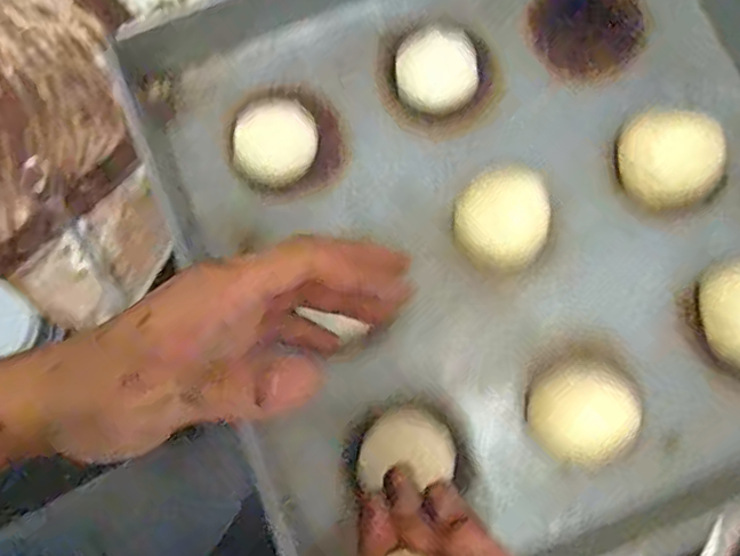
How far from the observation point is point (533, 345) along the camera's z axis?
434 millimetres

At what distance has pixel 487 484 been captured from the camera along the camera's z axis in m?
0.42

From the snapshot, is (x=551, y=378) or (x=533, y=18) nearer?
(x=551, y=378)

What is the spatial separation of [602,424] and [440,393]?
10.4 centimetres

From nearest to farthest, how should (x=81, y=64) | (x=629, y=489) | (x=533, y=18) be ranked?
(x=629, y=489)
(x=533, y=18)
(x=81, y=64)

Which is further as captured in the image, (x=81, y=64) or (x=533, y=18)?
(x=81, y=64)

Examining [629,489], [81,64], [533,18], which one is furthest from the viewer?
[81,64]

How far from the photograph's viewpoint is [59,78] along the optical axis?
2.271 feet

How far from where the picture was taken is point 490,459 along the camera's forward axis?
1.385 ft

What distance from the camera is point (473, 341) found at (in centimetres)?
44.3

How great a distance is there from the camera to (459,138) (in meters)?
0.47

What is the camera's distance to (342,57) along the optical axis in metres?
0.47

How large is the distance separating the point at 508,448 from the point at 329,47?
30.6cm

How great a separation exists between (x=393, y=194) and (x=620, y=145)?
0.16m

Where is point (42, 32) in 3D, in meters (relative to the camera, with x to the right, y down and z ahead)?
(-0.348, -0.261, 0.696)

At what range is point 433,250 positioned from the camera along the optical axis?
45.9 centimetres

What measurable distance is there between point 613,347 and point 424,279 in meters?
0.13

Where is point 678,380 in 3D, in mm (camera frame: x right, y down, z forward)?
(210, 70, 443)

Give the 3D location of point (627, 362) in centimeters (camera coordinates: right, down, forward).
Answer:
(16.8, 5.5, 42.6)

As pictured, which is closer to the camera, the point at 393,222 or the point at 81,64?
the point at 393,222

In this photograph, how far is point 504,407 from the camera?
0.43 m

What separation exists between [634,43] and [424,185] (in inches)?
7.30

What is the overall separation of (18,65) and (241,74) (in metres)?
0.36
